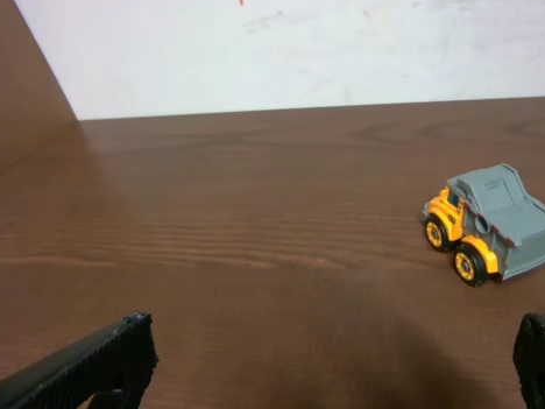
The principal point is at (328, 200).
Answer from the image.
### Give me the signed offset of the truck from the camera along each of the axes x right, y down, z forward, in inches.
[4.5, 0.7, 10.5]

